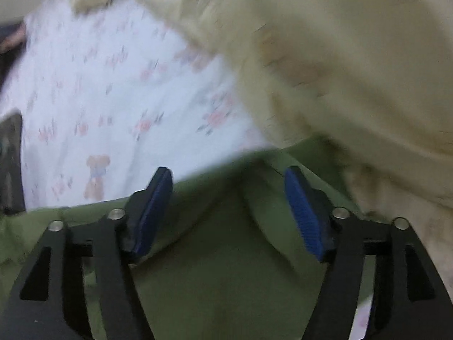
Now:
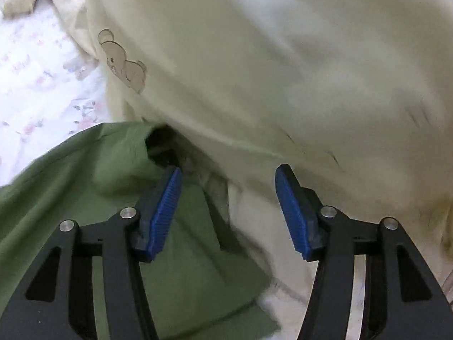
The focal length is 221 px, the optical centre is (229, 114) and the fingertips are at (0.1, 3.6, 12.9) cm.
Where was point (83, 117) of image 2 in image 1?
[213, 112]
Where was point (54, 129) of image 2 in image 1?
[178, 126]
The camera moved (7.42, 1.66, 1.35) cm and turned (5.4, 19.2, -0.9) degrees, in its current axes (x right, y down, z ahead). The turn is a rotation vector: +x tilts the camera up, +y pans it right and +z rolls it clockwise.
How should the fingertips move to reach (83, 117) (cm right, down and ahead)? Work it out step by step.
In image 1: (213, 112)
Lens distortion: too large to triangulate
Depth by eye ≈ 23.0 cm
Right of the camera ≈ -17.9 cm
Down from the camera ≈ 0.5 cm
Offset = (right, down, depth) - fingertips = (-17.9, 0.5, 23.0) - (0.1, 3.6, 12.9) = (-18.0, -3.1, 10.1) cm
Would the fingertips close on that exact spot? no
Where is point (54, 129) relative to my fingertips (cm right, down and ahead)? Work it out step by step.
In image 1: (178, 126)
Lens distortion: too large to triangulate
Depth by eye ≈ 21.5 cm
Right of the camera ≈ -22.2 cm
Down from the camera ≈ 2.0 cm
Offset = (right, down, depth) - fingertips = (-22.2, 2.0, 21.5) - (0.1, 3.6, 12.9) = (-22.3, -1.6, 8.6) cm
Would the fingertips close on that exact spot? no
